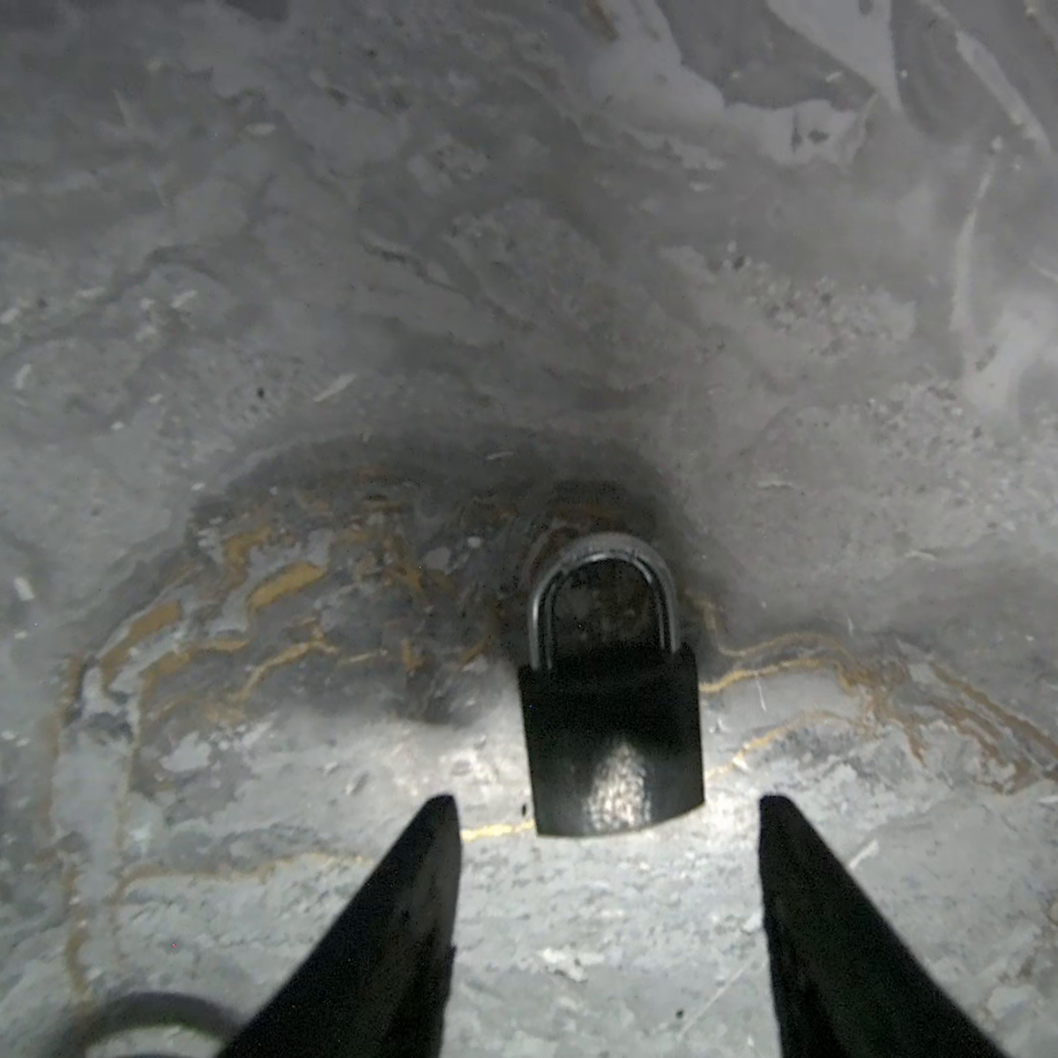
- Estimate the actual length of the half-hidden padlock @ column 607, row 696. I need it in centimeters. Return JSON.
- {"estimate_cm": 5.0}
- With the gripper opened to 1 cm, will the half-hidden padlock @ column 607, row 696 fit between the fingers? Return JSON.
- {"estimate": false}
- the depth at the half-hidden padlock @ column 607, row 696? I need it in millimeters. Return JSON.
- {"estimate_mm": 101}
